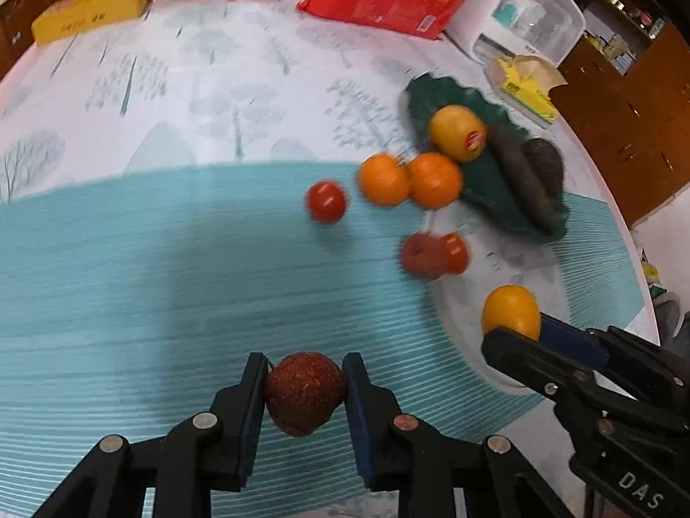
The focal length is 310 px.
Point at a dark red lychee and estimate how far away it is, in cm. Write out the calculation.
Position in the image: (303, 393)
Opposite edges: (272, 368), (332, 414)
Apparent size = √((332 − 272)² + (414 − 368)²) = 76 px
Real size ≈ 2.8 cm
Distance from the camera = focal length × real size ÷ apparent size = 310 × 2.8 ÷ 76 = 11.4 cm
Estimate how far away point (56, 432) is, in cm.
12.5
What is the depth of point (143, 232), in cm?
18.0
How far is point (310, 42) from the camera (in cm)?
31.2
